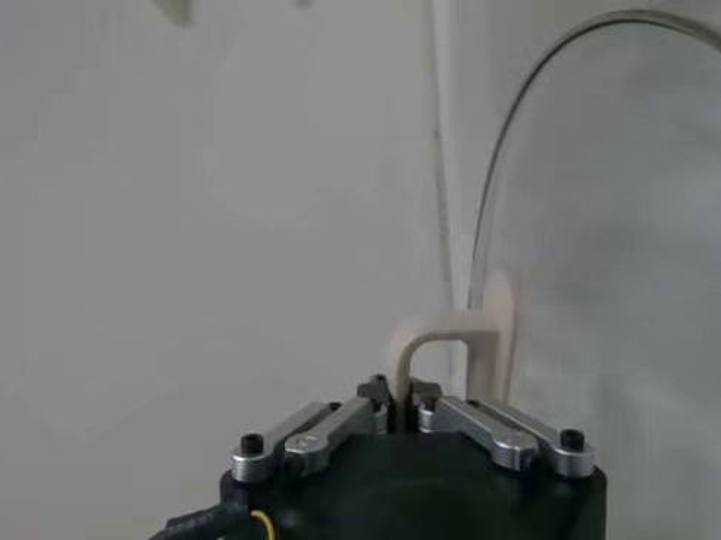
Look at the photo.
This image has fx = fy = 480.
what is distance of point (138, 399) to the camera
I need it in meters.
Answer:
Point (138, 399) sits about 0.511 meters away.
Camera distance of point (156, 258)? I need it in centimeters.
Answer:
49.8 centimeters from the camera.
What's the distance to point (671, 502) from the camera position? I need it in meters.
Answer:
0.190 meters from the camera.
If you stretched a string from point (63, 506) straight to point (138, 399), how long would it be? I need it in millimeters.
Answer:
They're about 143 millimeters apart.
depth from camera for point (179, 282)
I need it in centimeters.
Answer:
I'd estimate 50.3 centimeters.
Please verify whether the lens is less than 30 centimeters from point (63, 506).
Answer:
no
